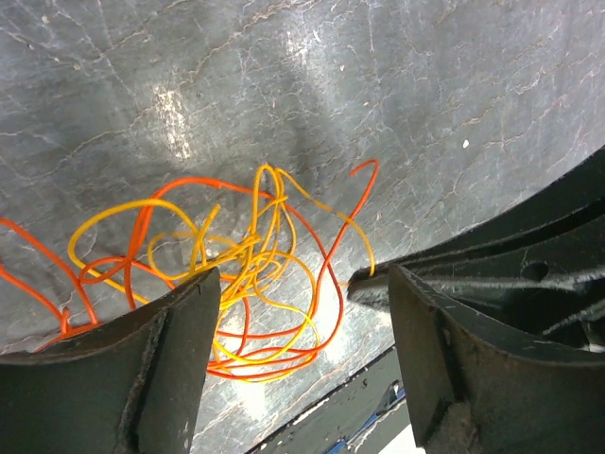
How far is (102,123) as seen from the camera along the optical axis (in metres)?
0.134

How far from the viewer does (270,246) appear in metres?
0.197

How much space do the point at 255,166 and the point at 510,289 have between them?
0.128 m

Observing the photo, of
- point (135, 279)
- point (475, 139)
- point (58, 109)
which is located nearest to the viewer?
point (58, 109)

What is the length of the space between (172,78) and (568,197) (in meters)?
0.162

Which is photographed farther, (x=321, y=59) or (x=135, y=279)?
(x=321, y=59)

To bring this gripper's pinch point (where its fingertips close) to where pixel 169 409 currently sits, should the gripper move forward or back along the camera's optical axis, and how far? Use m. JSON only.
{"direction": "back", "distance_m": 0.055}

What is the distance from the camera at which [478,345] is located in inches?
2.88

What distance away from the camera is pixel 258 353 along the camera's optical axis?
0.217 meters

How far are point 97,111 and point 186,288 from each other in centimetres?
7.3

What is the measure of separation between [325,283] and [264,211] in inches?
2.77

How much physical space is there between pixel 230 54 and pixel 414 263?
4.79 inches

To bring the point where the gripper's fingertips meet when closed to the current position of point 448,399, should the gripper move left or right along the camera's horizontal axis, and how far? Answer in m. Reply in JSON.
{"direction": "right", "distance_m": 0.035}

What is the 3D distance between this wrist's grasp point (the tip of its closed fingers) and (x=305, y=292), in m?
0.078

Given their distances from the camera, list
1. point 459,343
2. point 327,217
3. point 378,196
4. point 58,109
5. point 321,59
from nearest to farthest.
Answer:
point 459,343, point 58,109, point 321,59, point 327,217, point 378,196

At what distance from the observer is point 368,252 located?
247 mm

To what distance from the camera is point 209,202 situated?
16.8cm

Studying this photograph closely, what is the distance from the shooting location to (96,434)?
0.064 meters

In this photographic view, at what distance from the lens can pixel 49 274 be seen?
0.455 ft

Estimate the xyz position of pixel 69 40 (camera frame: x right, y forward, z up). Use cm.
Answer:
(-7.9, 12.1, 6.2)

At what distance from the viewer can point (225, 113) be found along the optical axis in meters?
0.160

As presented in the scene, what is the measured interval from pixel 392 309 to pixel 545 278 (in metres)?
0.058

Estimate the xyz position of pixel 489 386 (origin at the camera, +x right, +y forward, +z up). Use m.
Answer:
(0.033, 0.067, -0.029)

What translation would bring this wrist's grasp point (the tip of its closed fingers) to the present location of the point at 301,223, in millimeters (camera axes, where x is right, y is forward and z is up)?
(-2, 56, 22)

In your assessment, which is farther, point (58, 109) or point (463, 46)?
point (463, 46)

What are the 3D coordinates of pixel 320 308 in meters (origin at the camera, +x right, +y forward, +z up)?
(0.008, 0.237, -0.052)

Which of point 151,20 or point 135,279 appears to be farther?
point 135,279
